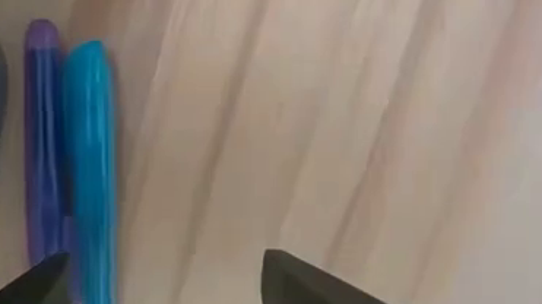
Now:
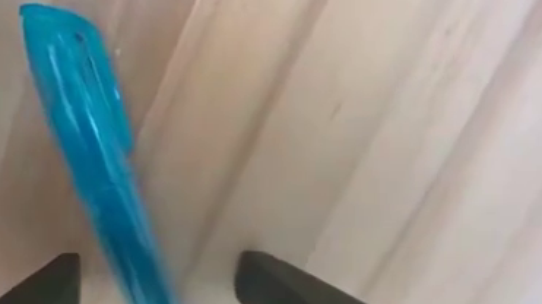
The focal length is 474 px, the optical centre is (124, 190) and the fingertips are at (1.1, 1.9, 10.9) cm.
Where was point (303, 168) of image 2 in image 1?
[263, 163]
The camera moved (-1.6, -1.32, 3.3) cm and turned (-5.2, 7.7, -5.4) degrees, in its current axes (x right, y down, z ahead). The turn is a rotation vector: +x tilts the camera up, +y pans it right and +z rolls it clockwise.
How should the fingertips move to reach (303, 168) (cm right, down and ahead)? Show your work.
In image 1: (263, 163)
Lens distortion: small
With the camera's turn undone = (263, 163) rotated by (5.2, -7.7, 5.4) degrees = (201, 131)
Shift in x = 201 - 303 = -102 px
Pixels from centre = 201 - 124 = 77 px
Depth = (focal length * move right - pixels from centre * move ahead) / shift = (474 * (-1.6) - 77 * 3.3) / (-102) = (-758.4 - 254.1) / (-102) = -1012.5 / (-102) = 9.9 cm
Right of the camera = (x - centre x) * depth / focal length = (303 - 124) * 9.9 / 474 = 3.7 cm
Down from the camera = (y - centre y) * depth / focal length = (168 - 190) * 9.9 / 474 = -0.5 cm
Offset = (right, down, depth) - fingertips = (3.7, -0.5, 9.9) - (1.1, 1.9, 10.9) = (2.6, -2.4, -1.0) cm
Would the fingertips close on that exact spot? no
